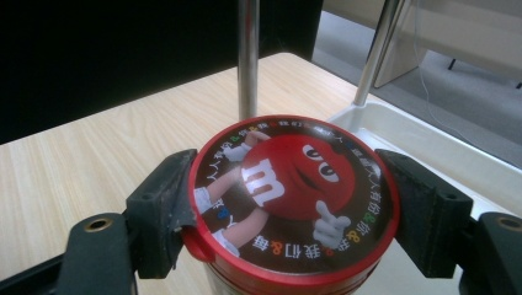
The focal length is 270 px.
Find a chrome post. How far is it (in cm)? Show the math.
Pixel: (248, 58)
Opposite edges: (238, 60), (257, 60)
Size in pixels = 257 − 238 = 19 px
Real size ≈ 1.1 cm
Depth = focal length × real size ÷ size in pixels = 270 × 1.1 ÷ 19 = 15.6 cm
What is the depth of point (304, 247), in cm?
6.8
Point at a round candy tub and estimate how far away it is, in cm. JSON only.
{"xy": [293, 197], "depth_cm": 7.8}
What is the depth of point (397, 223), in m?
0.076
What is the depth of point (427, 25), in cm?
130.4
